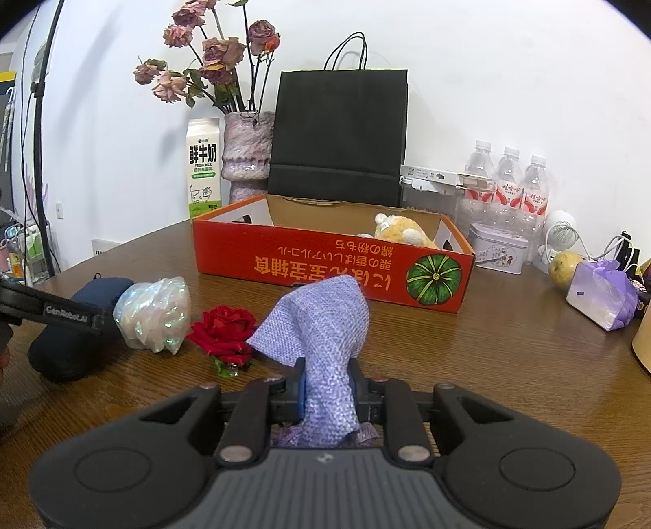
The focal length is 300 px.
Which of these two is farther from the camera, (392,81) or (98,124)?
(98,124)

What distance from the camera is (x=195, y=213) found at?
23.47 inches

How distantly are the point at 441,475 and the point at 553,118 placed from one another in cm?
71.2

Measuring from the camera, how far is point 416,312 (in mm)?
316

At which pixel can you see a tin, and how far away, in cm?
(499, 252), 45.6 cm

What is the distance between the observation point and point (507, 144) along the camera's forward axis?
0.486m

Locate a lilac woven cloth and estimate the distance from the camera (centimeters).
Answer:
(322,330), 14.3 centimeters

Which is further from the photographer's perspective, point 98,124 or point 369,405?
point 98,124

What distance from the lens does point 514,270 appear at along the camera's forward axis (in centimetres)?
46.2

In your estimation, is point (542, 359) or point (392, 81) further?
point (392, 81)

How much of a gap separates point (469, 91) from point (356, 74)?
24.2 centimetres

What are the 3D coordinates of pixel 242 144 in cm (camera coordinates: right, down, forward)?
(-16.9, -30.3, 54.1)

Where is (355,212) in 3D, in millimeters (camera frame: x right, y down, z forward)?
(52, -144, 516)

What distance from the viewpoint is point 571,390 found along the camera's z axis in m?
0.199

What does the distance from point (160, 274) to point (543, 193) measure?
26.85 inches

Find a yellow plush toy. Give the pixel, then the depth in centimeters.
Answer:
(401, 234), 30.5 centimeters

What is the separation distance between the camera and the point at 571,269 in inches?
14.83

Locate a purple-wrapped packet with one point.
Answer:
(602, 293)

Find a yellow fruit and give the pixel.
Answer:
(566, 267)

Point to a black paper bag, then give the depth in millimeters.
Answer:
(338,130), 493 millimeters

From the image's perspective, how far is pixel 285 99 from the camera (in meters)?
0.496

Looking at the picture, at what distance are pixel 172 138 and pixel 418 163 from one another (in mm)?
694

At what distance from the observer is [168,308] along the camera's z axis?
200 mm
